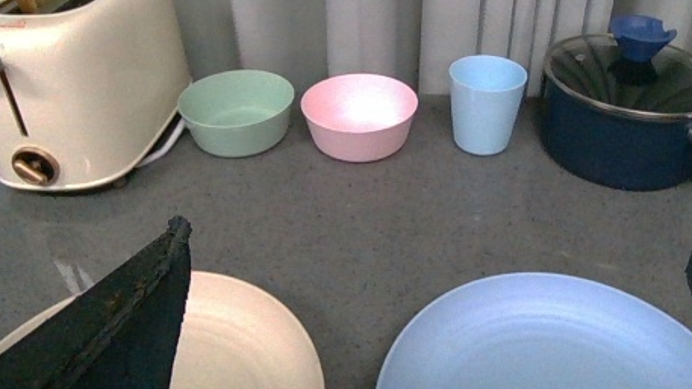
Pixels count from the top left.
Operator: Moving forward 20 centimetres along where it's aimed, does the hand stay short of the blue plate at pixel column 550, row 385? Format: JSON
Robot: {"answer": false}
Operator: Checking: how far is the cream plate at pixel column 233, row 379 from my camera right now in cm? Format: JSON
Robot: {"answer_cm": 37.6}
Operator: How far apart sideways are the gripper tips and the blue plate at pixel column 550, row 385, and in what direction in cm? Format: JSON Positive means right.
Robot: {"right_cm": 9.6}
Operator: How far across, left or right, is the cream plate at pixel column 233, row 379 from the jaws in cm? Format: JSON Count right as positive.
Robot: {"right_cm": -10.3}
